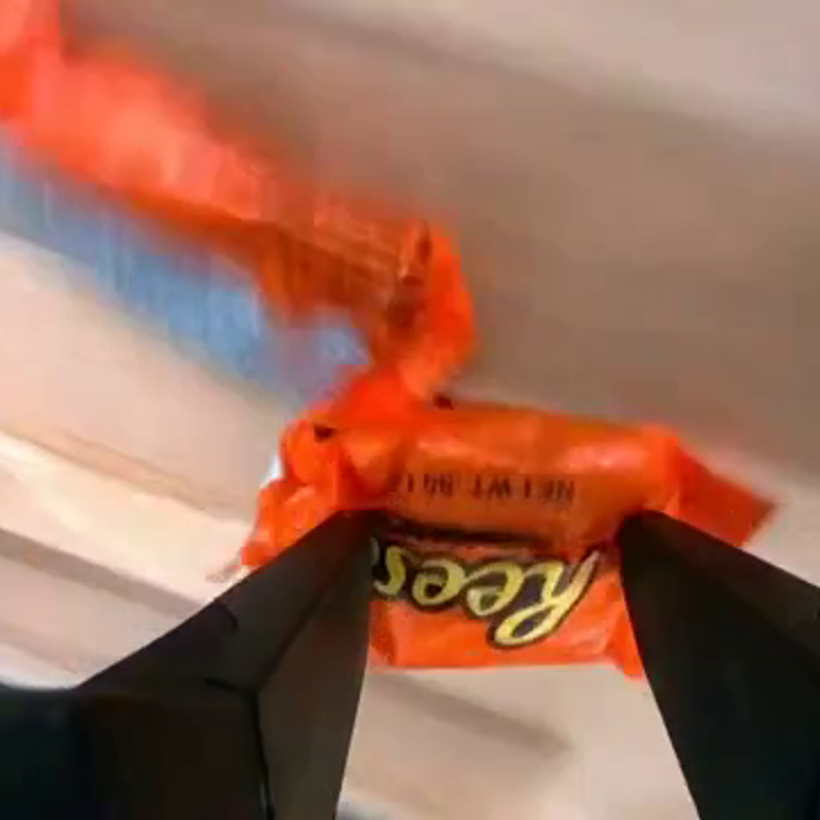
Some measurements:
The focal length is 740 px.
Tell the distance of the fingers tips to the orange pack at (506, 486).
about 0.5 in
